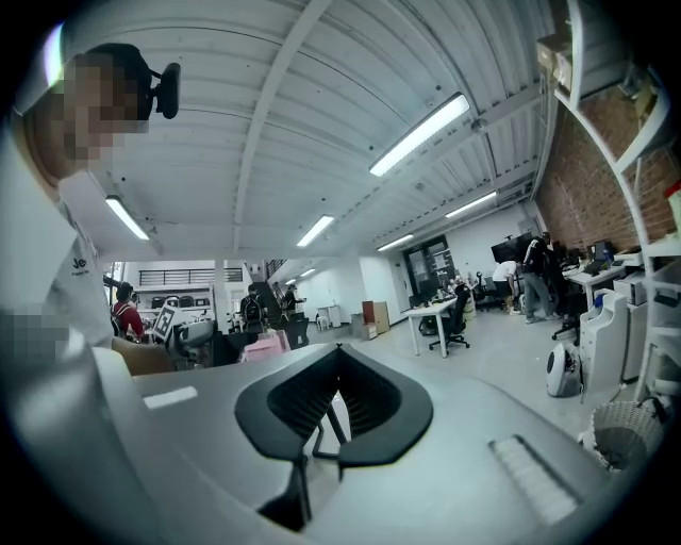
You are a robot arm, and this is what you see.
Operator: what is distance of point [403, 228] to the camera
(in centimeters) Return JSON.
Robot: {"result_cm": 441.3}
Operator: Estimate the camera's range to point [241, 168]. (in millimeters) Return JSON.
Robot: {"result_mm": 1449}
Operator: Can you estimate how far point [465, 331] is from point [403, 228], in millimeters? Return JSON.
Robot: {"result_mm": 3079}
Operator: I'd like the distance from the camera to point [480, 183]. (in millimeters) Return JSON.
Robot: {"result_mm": 2545}
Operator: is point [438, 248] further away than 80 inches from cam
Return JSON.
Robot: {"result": true}
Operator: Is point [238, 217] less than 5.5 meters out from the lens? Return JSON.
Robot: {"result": true}
